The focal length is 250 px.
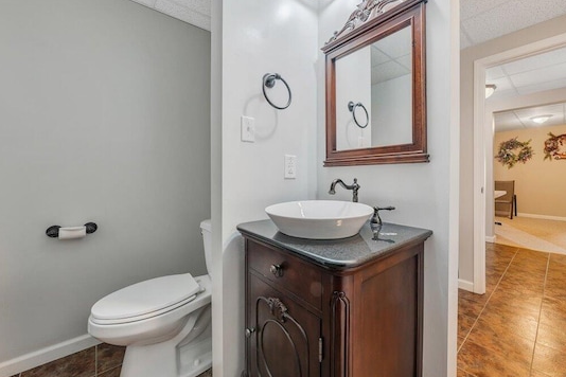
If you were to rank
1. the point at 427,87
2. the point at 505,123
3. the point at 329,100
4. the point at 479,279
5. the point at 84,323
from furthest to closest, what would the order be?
the point at 505,123 → the point at 479,279 → the point at 84,323 → the point at 329,100 → the point at 427,87

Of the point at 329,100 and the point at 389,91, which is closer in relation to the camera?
the point at 389,91

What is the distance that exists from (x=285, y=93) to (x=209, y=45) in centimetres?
121

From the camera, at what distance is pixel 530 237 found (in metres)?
3.92

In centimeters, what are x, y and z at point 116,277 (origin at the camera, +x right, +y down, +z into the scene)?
(-111, 59, 177)

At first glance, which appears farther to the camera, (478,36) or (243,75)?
(478,36)

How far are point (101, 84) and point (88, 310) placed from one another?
1.46 metres

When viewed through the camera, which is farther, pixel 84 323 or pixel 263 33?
pixel 84 323

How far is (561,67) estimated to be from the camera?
2430mm

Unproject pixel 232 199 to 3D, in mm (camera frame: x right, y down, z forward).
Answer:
(-220, 47, 1140)

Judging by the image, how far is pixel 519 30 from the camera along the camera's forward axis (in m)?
1.88

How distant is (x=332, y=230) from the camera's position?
2.69 ft

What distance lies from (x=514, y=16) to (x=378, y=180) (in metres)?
1.92

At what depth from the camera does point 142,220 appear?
73.3 inches

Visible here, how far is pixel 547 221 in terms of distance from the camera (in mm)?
5269

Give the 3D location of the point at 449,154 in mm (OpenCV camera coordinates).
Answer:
(644, -134, 907)

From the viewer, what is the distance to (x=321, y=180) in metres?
1.46

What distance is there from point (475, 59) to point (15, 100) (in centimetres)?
335

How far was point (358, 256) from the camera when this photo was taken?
2.24 feet

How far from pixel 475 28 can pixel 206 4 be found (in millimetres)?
2140

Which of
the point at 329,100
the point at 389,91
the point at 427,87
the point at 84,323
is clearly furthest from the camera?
the point at 84,323

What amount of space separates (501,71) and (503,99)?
102 centimetres

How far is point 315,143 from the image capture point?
1.48 meters
